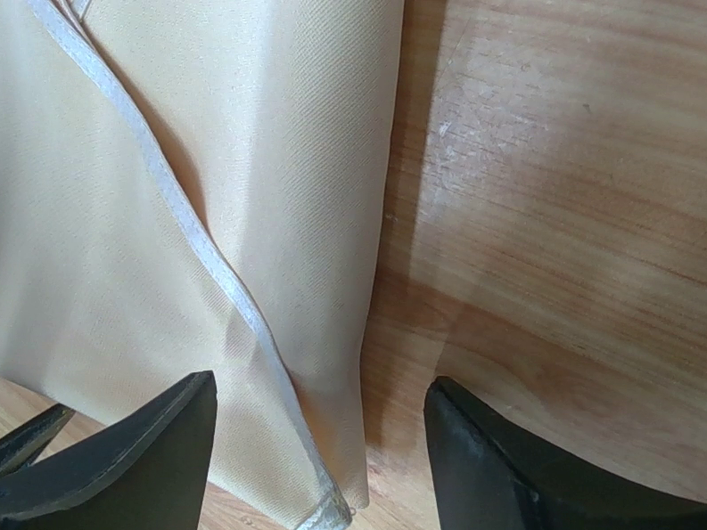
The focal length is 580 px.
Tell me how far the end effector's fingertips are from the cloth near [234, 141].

I'd put it at 6.7 centimetres.

